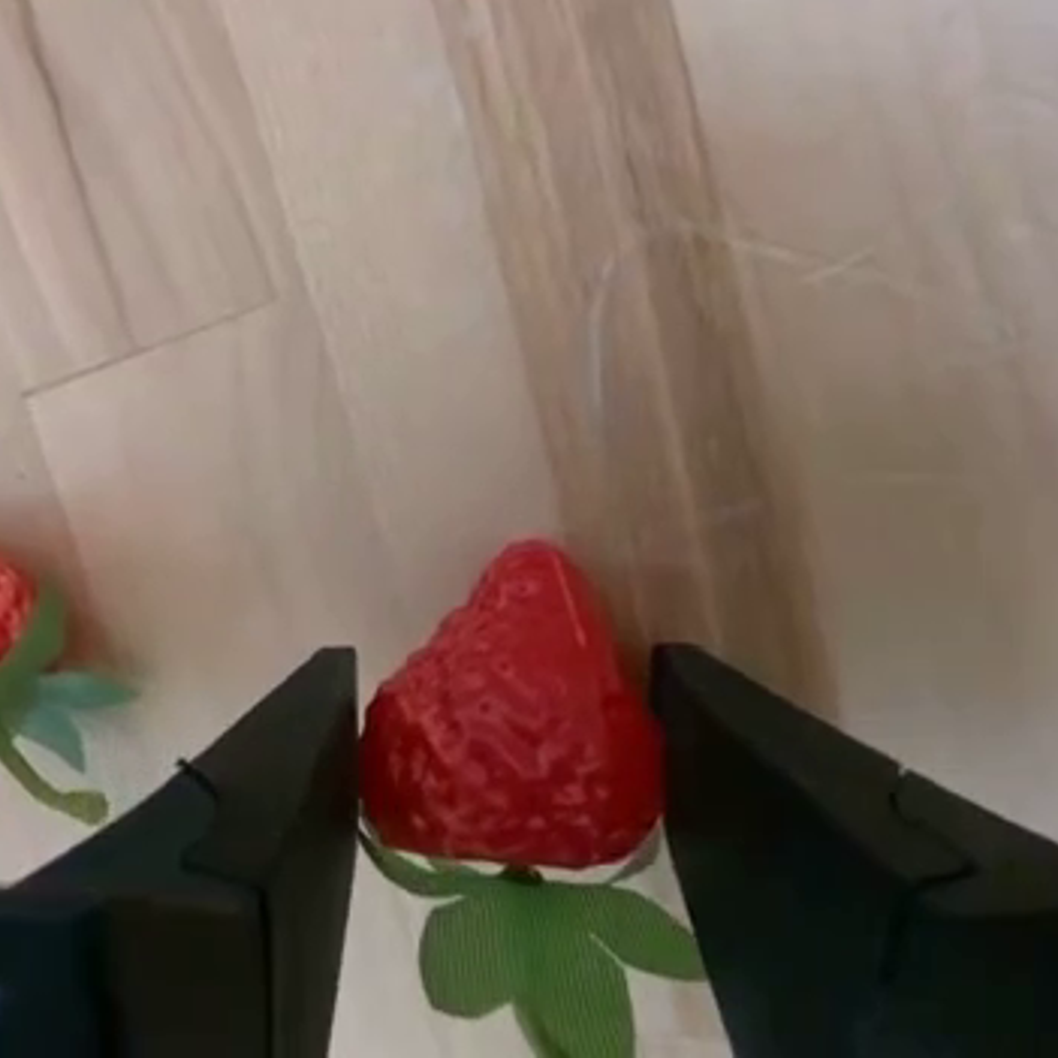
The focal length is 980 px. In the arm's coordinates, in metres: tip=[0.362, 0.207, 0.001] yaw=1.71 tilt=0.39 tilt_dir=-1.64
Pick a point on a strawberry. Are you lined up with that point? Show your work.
Strawberry: pixel (513, 712)
Going straight down, the gripper lands at: (504, 686)
Offset right in the image ≈ 0.006 m
Offset up in the image ≈ 0.007 m (as if seen from straight overhead; perspective puts the point's pixel below the landing spot)
Image right, in the arm's axes = (cos(yaw), sin(yaw)) = (cos(1.71), sin(1.71)) = (-0.139, 0.990)
Image up, in the arm's axes = (-sin(yaw), cos(yaw)) = (-0.990, -0.139)
Move = offset right × image right + offset up × image up = 0.006 × (-0.139, 0.990) + 0.007 × (-0.990, -0.139) = (-0.008, 0.005) m
New position = tip + move = (0.362, 0.207) + (-0.008, 0.005) = (0.354, 0.212) m
Length of the move = √((-0.008)² + 0.005²) = 0.009 m
Lined up (within 0.02 m)? 0.009 < 0.02, so yes
